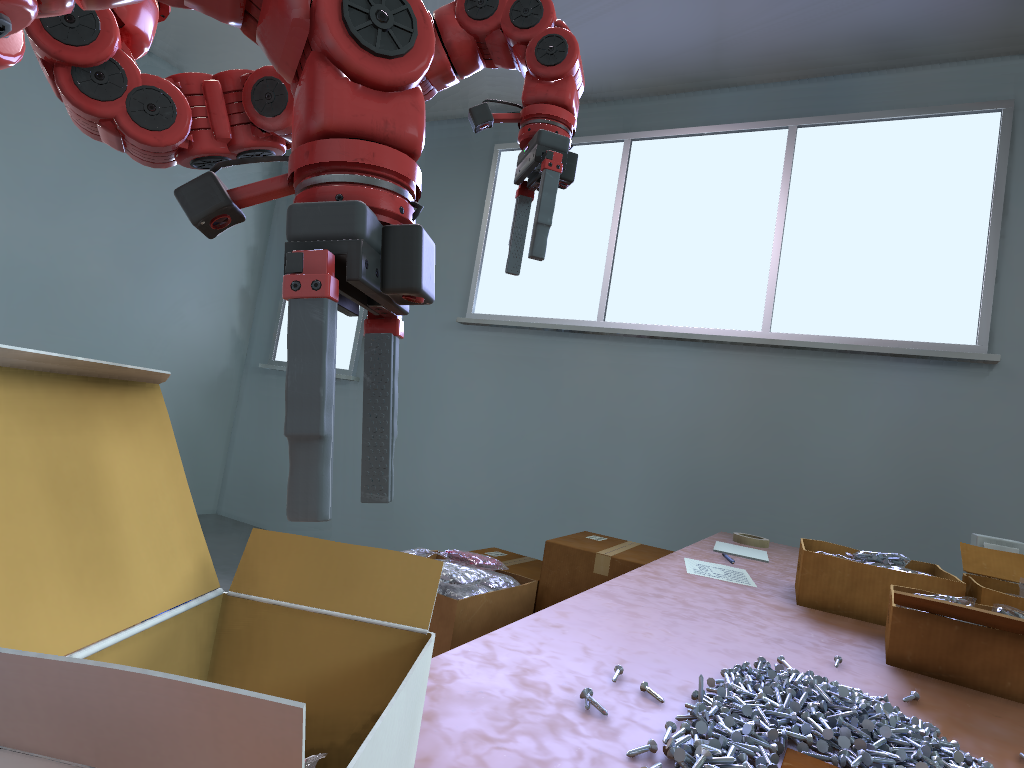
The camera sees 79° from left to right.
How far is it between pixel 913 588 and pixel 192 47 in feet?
14.885

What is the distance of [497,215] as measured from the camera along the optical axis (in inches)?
154.33

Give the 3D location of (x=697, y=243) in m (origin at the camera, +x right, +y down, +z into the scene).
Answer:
(0.986, -0.747, 3.307)

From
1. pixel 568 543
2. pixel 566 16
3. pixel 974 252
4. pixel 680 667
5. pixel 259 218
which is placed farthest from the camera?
pixel 259 218

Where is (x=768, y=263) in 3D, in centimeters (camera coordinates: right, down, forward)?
(128.9, -60.5, 312.7)

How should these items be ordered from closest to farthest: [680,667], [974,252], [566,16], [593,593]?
[680,667] → [593,593] → [974,252] → [566,16]

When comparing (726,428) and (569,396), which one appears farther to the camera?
(569,396)

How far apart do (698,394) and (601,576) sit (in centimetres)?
153.8

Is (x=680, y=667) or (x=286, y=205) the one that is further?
(x=286, y=205)

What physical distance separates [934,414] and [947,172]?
1104mm

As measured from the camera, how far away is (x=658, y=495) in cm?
323.3

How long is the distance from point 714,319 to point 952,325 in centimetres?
101.3

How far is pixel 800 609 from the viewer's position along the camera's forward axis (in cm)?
119.5

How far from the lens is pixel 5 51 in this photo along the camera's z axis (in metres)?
0.426

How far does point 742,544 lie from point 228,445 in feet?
13.200

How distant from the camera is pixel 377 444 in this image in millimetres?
364

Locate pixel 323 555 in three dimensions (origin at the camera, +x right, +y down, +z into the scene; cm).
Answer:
(-13.0, 11.8, 42.9)

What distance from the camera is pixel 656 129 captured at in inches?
138.45

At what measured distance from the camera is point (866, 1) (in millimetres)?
2606

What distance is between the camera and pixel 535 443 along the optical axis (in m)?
3.597

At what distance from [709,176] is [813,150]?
0.503m

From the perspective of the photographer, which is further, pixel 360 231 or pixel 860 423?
pixel 860 423

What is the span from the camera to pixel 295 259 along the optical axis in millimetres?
278
